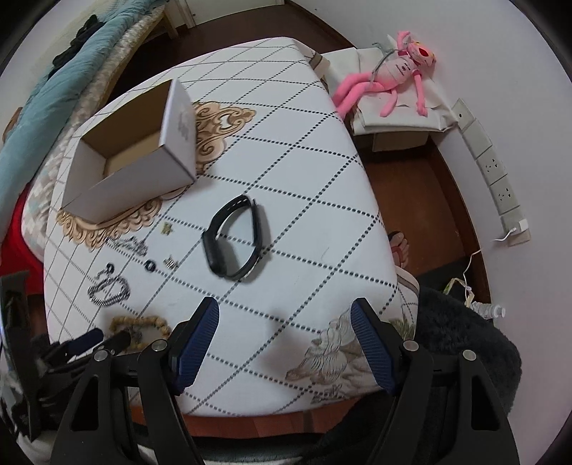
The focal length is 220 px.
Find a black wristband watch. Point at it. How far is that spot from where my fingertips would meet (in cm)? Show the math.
Where the fingertips would meet: pixel (286, 304), depth ≈ 12.9 cm
Black wristband watch: pixel (213, 252), depth ≈ 17.1 cm
Ahead = object depth − fingertip depth = 17.1 − 12.9 = 4.2 cm
Right of the fingertips ≈ -5.8 cm
Down from the fingertips ≈ -2.9 cm
Total distance = √(ahead² + right² + down²) = √(4.2² + (-5.8)² + (-2.9)²) = 7.7 cm
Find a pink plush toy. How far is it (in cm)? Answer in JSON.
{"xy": [396, 71], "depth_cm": 45.7}
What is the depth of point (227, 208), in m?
0.20
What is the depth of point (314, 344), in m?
0.18
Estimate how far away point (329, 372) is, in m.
0.17
